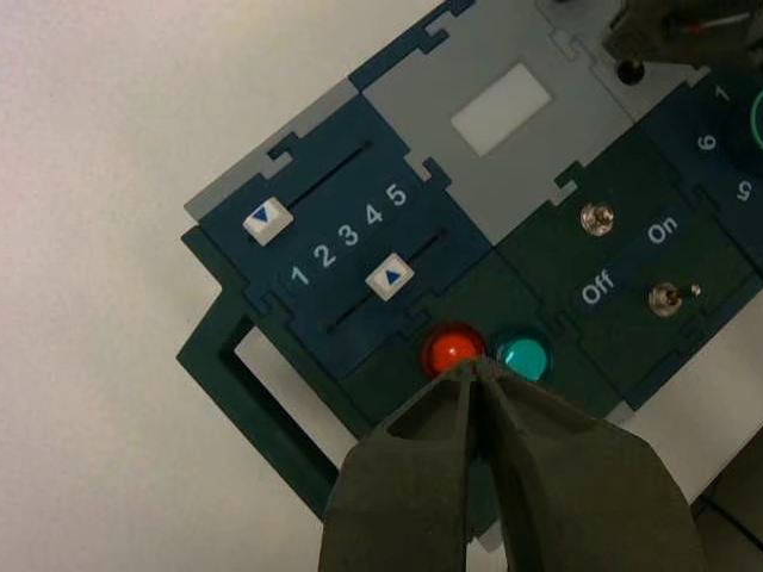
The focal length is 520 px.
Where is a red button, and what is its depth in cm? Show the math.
Pixel: (453, 346)
Endpoints: (420, 359), (477, 333)
Apparent size = √((477 − 420)² + (359 − 333)²) = 63 px
Real size ≈ 2.9 cm
Depth = focal length × real size ÷ apparent size = 520 × 2.9 ÷ 63 = 23.9 cm
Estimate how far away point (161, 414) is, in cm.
31.5
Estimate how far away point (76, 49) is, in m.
0.32
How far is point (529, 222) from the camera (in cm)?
25.4
